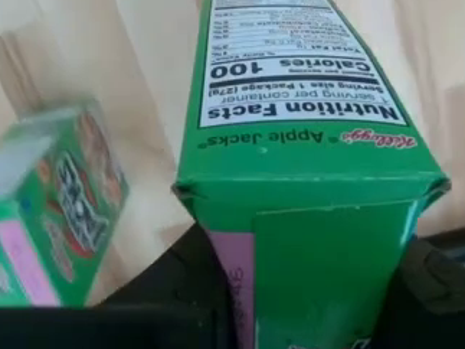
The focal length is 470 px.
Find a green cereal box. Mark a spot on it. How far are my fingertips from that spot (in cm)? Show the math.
Where the fingertips would meet: at (284, 213), depth ≈ 10.9 cm
Green cereal box: at (311, 180), depth ≈ 6.7 cm
Ahead = object depth − fingertip depth = 6.7 − 10.9 = -4.2 cm
Right of the fingertips ≈ 0.0 cm
Down from the fingertips ≈ -1.2 cm
Straight-line distance = √(ahead² + right² + down²) = √((-4.2)² + 0.0² + (-1.2)²) = 4.4 cm
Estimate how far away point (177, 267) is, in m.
0.069
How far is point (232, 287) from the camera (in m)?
0.075
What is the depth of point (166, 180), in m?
0.318
